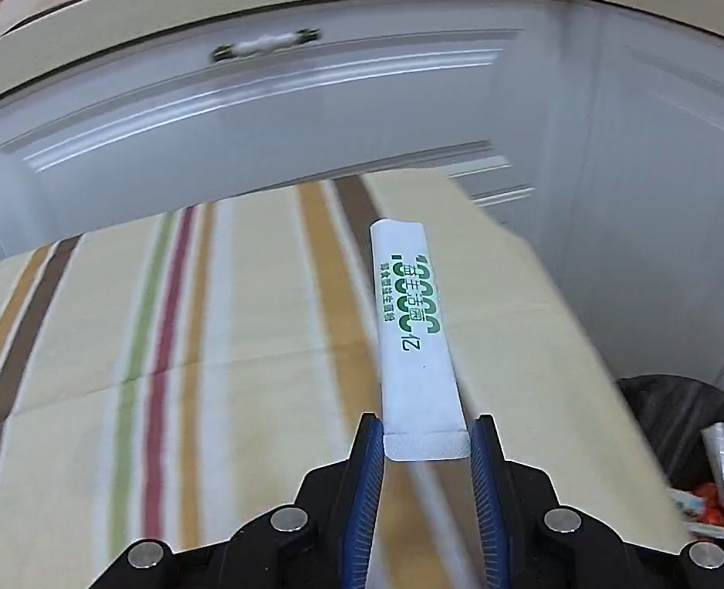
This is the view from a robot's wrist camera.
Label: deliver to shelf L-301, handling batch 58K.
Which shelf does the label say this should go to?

The label says it should go to shelf L-301.

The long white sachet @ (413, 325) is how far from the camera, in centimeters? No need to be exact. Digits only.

14

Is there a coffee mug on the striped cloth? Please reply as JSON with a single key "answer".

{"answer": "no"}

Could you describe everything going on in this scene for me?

A slim white packet with green printing lies on a cream cloth with colourful stripes, right by the two blue-lined fingers of a black gripper. Behind the cloth are pale panelled cabinet fronts, one with a small handle. A dark bin-like container with some items inside is partly visible at the right edge.

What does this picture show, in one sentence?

A black gripper with blue-lined fingers is positioned at the end of a narrow white packet with green printing on a striped cloth.

